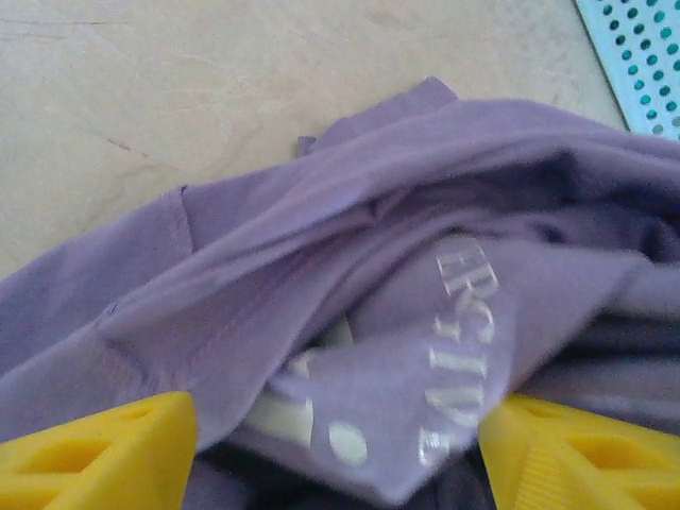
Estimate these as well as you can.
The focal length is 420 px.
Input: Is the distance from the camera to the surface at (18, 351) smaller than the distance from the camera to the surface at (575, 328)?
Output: No.
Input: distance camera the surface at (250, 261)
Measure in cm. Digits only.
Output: 10.2
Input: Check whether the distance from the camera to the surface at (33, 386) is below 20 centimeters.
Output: Yes.
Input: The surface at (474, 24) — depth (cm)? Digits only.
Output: 31.9
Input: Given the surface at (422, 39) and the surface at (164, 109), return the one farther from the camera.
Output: surface at (422, 39)
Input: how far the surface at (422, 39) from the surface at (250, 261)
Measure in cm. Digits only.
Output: 25.4
